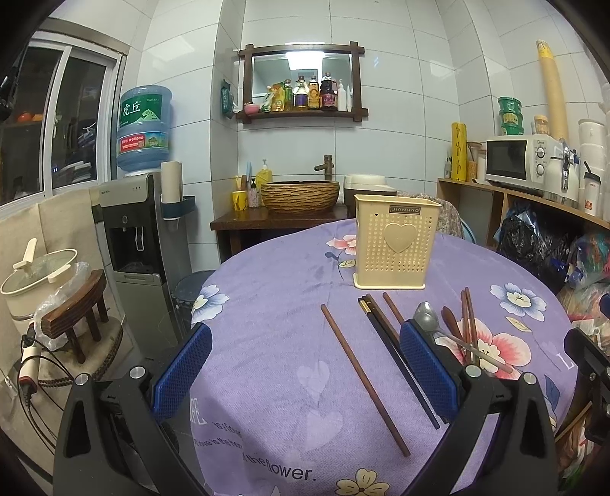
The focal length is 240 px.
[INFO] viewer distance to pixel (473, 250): 55.2 cm
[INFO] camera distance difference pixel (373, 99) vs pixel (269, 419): 98.3 cm
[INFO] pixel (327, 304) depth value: 35.4 cm
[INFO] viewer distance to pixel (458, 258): 50.0 cm
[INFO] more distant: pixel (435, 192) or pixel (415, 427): pixel (435, 192)
